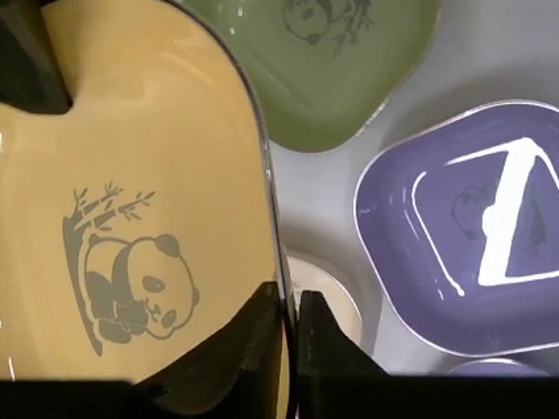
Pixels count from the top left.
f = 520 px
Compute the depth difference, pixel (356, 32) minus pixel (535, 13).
1.9in

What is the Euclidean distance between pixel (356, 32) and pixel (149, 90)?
7.4in

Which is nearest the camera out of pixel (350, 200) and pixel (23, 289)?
Pixel (23, 289)

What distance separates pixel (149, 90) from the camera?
6.4in

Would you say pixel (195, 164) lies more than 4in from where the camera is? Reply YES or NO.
YES

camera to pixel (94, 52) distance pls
6.2in

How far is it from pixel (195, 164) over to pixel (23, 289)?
3.4in

